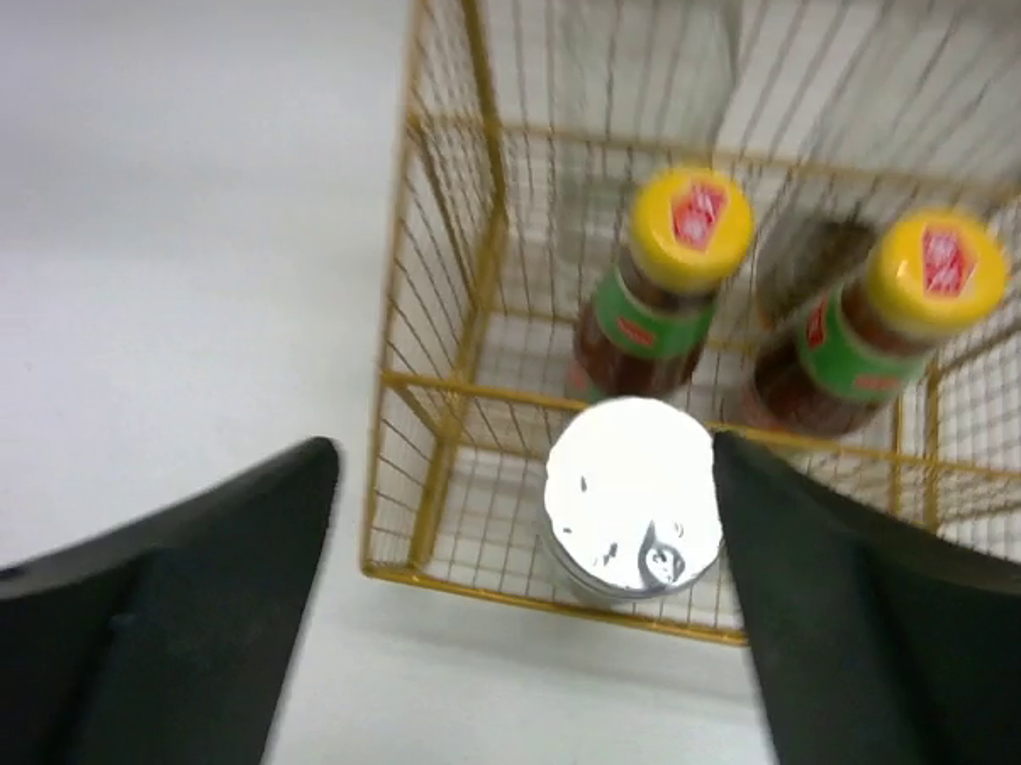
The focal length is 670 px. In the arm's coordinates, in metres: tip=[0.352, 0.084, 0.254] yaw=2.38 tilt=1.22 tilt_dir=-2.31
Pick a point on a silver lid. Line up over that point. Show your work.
Silver lid: pixel (631, 492)
Going straight down, the gripper lands at: (536, 485)
Error right in the picture ≈ 0.028 m
Error up in the picture ≈ -0.003 m
Picture right, in the arm's axes = (cos(yaw), sin(yaw)) = (cos(2.38), sin(2.38)) = (-0.724, 0.690)
Picture up, in the arm's axes = (-sin(yaw), cos(yaw)) = (-0.690, -0.724)
Move = error right · picture right + error up · picture up = 0.028 · (-0.724, 0.690) + (-0.003) · (-0.690, -0.724) = (-0.018, 0.021) m
New position = tip + move = (0.352, 0.084) + (-0.018, 0.021) = (0.334, 0.105) m
Length of the move = √((-0.018)² + 0.021²) = 0.028 m
Lined up before the move (within 0.02 m)? 0.028 ≥ 0.02, so no
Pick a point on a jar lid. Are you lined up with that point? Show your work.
Jar lid: pixel (691, 231)
Going straight down, the gripper lands at: (536, 485)
Error right in the picture ≈ 0.043 m
Error up in the picture ≈ 0.059 m
Picture right, in the arm's axes = (cos(yaw), sin(yaw)) = (cos(2.38), sin(2.38)) = (-0.724, 0.690)
Picture up, in the arm's axes = (-sin(yaw), cos(yaw)) = (-0.690, -0.724)
Move = error right · picture right + error up · picture up = 0.043 · (-0.724, 0.690) + 0.059 · (-0.690, -0.724) = (-0.072, -0.013) m
New position = tip + move = (0.352, 0.084) + (-0.072, -0.013) = (0.280, 0.071) m
Length of the move = √((-0.072)² + (-0.013)²) = 0.073 m
Lined up (within 0.02 m)? 0.073 ≥ 0.02, so no
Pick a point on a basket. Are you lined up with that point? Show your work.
Basket: pixel (435, 494)
Going straight down, the gripper lands at: (536, 485)
Error right in the picture ≈ -0.069 m
Error up in the picture ≈ 0.026 m
Picture right, in the arm's axes = (cos(yaw), sin(yaw)) = (cos(2.38), sin(2.38)) = (-0.724, 0.690)
Picture up, in the arm's axes = (-sin(yaw), cos(yaw)) = (-0.690, -0.724)
Move = error right · picture right + error up · picture up = -0.069 · (-0.724, 0.690) + 0.026 · (-0.690, -0.724) = (0.032, -0.066) m
New position = tip + move = (0.352, 0.084) + (0.032, -0.066) = (0.384, 0.018) m
Length of the move = √(0.032² + (-0.066)²) = 0.073 m
Lined up (within 0.02 m)? 0.073 ≥ 0.02, so no
